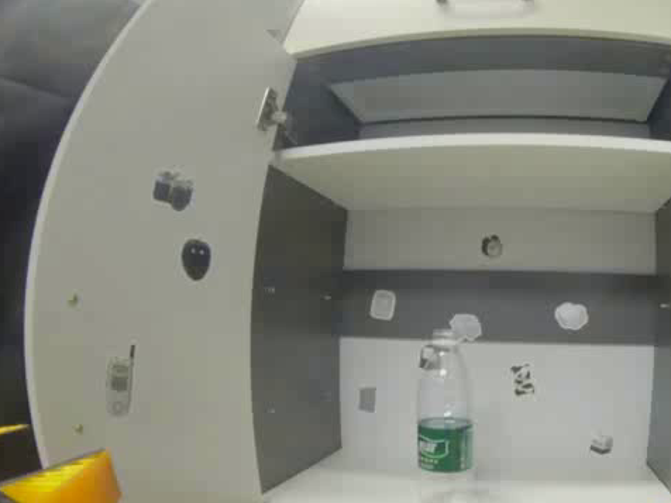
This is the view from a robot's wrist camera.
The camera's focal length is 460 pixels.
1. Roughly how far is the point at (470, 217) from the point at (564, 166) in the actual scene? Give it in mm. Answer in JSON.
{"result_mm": 235}
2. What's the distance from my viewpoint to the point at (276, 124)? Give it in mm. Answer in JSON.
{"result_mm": 528}
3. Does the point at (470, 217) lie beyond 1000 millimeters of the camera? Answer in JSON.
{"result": false}
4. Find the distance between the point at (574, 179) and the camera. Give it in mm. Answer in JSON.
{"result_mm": 513}
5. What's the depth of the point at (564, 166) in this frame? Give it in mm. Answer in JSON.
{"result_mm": 478}
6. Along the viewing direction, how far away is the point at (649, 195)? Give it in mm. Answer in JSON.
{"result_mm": 511}
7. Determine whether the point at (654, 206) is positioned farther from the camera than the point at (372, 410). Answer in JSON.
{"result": false}
